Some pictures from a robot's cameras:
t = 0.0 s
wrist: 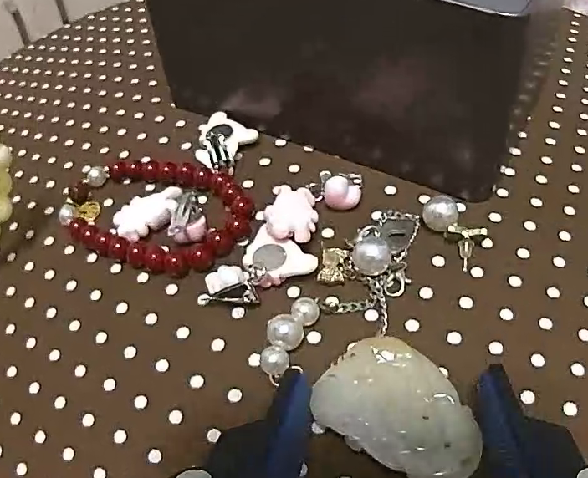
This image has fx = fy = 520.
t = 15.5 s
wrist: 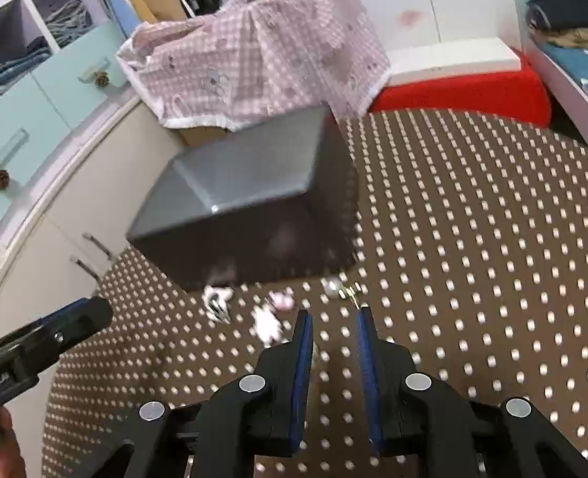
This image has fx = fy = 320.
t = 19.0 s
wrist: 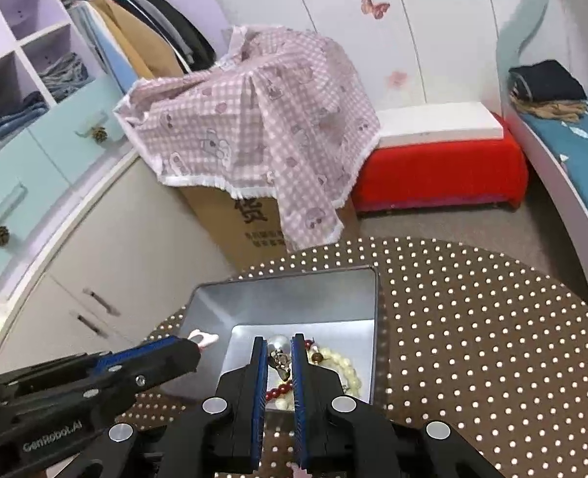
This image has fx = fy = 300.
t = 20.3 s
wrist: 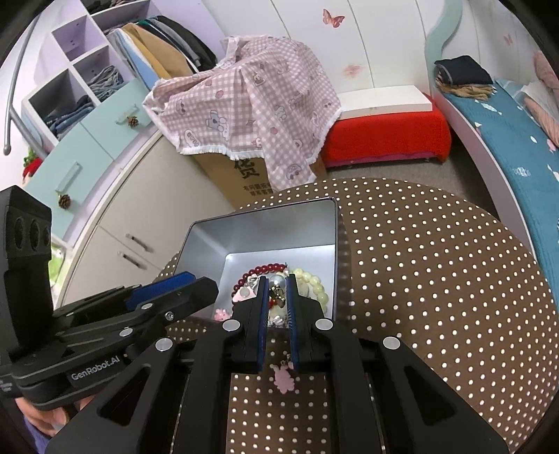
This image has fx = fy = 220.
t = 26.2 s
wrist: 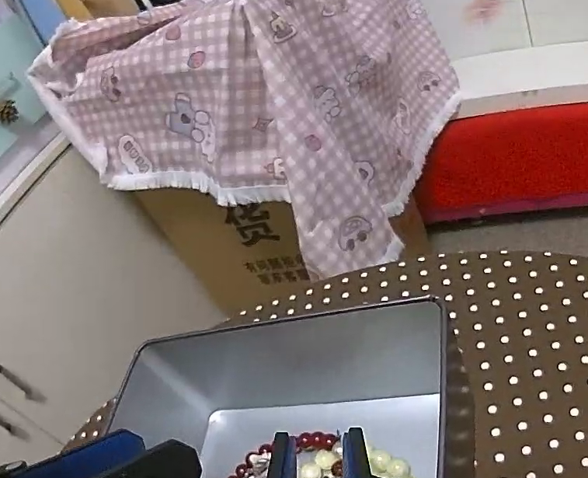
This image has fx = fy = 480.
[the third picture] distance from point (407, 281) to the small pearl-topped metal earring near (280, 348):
121 mm.
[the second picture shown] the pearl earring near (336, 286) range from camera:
182 mm.
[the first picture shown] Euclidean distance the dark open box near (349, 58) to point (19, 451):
153 mm.
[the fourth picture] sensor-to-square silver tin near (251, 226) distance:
197 mm.
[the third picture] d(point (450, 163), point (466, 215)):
276 mm.
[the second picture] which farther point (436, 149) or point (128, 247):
Point (128, 247).
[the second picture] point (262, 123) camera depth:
228 mm.
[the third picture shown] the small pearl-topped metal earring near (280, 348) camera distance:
226 mm.
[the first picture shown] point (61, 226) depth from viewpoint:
182 mm.
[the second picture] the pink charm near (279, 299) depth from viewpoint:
193 mm.
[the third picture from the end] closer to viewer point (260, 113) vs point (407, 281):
Point (407, 281).
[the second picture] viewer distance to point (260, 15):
625 mm.
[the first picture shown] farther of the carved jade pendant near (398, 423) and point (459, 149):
Point (459, 149).
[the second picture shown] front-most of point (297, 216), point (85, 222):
Point (297, 216).
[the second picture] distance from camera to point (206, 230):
182 mm.
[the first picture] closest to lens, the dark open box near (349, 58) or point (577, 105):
The dark open box near (349, 58).
